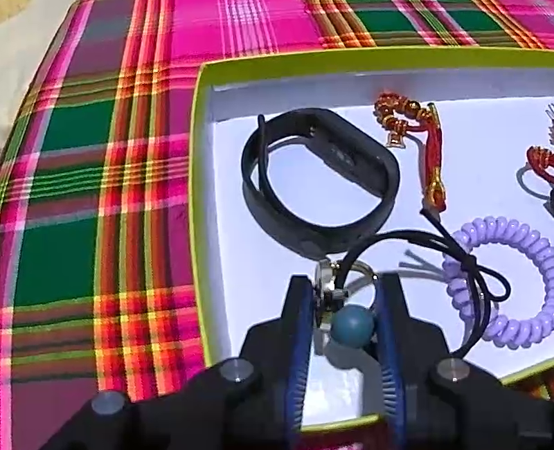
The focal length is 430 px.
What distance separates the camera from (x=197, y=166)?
0.149 m

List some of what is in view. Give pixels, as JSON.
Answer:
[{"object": "black cord necklace", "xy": [420, 256]}]

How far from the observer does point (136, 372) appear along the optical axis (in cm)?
13.2

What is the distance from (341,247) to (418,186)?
49mm

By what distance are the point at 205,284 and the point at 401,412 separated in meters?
0.069

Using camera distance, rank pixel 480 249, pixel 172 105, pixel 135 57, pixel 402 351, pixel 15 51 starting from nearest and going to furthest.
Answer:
pixel 402 351
pixel 480 249
pixel 172 105
pixel 135 57
pixel 15 51

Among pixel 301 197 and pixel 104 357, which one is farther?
pixel 301 197

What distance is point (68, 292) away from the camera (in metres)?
0.147

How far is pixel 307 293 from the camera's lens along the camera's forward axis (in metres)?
0.116

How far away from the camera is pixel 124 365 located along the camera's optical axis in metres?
0.133

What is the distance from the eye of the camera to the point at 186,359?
13.5cm

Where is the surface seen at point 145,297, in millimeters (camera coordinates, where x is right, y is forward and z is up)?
(-48, 148, -27)

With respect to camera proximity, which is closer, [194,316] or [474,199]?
[194,316]

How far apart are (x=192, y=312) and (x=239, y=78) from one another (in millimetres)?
103

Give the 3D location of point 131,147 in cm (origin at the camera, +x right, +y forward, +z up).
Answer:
(-6.9, 19.0, 3.5)

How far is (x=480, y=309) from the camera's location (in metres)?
0.130

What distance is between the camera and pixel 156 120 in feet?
0.656
